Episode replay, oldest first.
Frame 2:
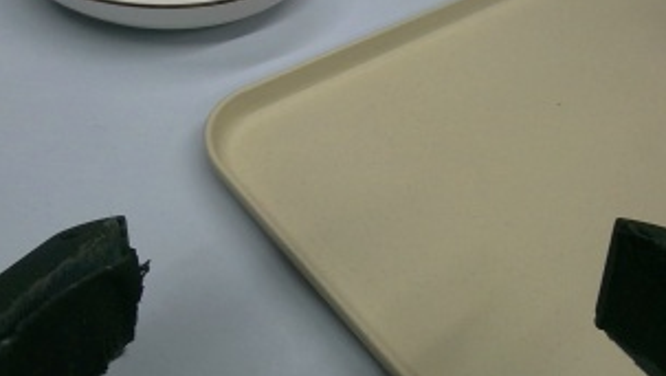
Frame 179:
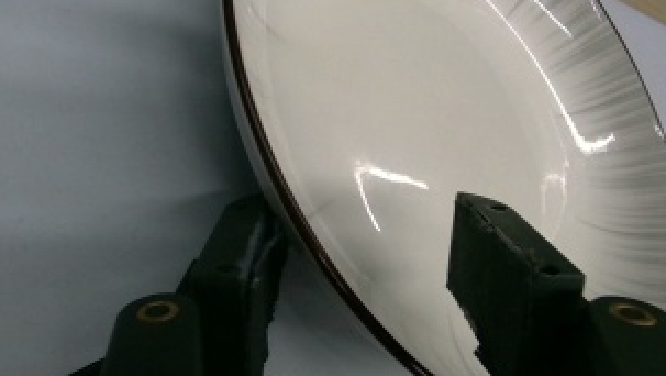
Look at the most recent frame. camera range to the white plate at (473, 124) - 168 millimeters
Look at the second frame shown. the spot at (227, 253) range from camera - 69 millimeters
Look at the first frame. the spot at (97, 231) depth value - 76 millimeters
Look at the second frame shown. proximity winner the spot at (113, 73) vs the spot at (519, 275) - the spot at (519, 275)
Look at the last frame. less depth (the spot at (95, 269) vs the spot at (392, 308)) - the spot at (95, 269)
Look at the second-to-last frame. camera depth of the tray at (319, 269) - 174 millimeters
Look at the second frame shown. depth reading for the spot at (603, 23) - 194 millimeters
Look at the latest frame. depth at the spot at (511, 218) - 85 millimeters
